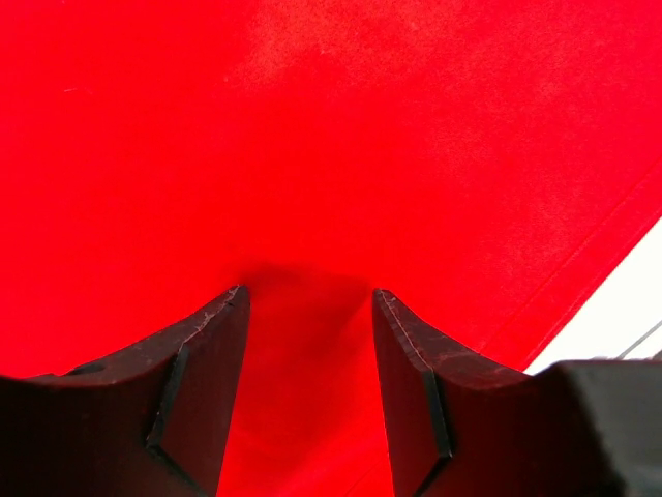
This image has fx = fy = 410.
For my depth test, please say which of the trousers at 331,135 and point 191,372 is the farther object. trousers at 331,135
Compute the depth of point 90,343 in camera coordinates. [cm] 17.5
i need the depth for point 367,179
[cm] 16.0
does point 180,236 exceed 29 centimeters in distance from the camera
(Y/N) N
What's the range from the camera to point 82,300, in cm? 16.7
